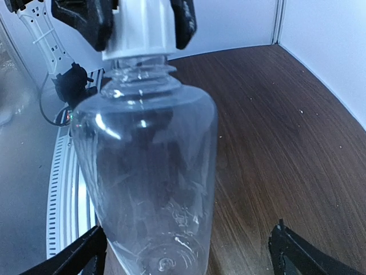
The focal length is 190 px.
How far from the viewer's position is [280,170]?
0.353m

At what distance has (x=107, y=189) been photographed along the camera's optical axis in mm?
70

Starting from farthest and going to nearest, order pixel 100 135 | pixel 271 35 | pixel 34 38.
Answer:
pixel 271 35, pixel 34 38, pixel 100 135

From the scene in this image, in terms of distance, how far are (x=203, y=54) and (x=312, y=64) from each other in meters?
0.400

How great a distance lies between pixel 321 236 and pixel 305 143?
20.7cm

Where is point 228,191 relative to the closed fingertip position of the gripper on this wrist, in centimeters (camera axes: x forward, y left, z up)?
(24.8, -7.5, -4.6)

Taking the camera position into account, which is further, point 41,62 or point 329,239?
point 41,62

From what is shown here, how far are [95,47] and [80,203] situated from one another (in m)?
0.374

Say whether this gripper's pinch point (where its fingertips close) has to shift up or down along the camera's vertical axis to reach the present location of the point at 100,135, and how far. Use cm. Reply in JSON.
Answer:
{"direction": "up", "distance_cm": 5.5}

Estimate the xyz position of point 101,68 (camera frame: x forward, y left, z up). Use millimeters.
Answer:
(654, 314, 255)

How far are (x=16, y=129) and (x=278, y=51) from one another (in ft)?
3.312

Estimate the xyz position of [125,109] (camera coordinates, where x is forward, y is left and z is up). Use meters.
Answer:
(0.070, 0.023, 0.010)

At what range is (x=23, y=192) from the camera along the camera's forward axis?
35.8 cm

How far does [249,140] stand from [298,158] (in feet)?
0.384

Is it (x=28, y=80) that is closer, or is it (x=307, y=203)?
(x=307, y=203)

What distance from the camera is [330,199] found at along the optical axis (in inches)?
11.70

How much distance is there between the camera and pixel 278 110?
17.79 inches

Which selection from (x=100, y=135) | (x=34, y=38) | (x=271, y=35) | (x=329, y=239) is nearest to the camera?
(x=100, y=135)

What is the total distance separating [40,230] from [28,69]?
568mm

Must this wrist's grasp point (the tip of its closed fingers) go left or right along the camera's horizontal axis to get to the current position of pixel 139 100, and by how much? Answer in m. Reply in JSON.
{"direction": "left", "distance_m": 0.020}

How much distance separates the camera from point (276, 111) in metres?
0.451

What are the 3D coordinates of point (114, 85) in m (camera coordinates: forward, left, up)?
(0.075, 0.030, 0.021)

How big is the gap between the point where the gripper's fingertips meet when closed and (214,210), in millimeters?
246

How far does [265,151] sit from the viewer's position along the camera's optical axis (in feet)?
1.262

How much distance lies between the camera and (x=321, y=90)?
489mm

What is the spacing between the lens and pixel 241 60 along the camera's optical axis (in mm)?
600

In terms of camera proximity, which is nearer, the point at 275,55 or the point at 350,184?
the point at 350,184
